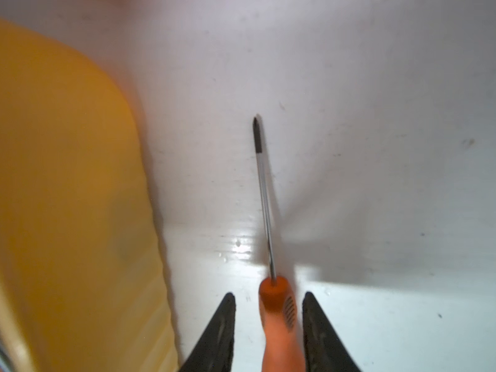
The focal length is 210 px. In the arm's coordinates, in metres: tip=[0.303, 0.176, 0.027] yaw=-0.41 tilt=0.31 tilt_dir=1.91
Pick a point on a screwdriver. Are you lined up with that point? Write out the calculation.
Screwdriver: at (282, 354)
Going straight down, the gripper lands at: (268, 296)
Offset right in the picture ≈ 0.008 m
Offset up in the picture ≈ -0.026 m
Picture right, in the arm's axes = (cos(yaw), sin(yaw)) = (cos(-0.41), sin(-0.41)) = (0.917, -0.399)
Picture up, in the arm's axes = (-sin(yaw), cos(yaw)) = (0.399, 0.917)
Move = offset right × picture right + offset up × picture up = 0.008 × (0.917, -0.399) + (-0.026) × (0.399, 0.917) = (-0.003, -0.027) m
Goal = tip + move = (0.303, 0.176) + (-0.003, -0.027) = (0.300, 0.149) m
Length of the move = √((-0.003)² + (-0.027)²) = 0.027 m
Lined up (within 0.02 m)? 0.027 ≥ 0.02, so no
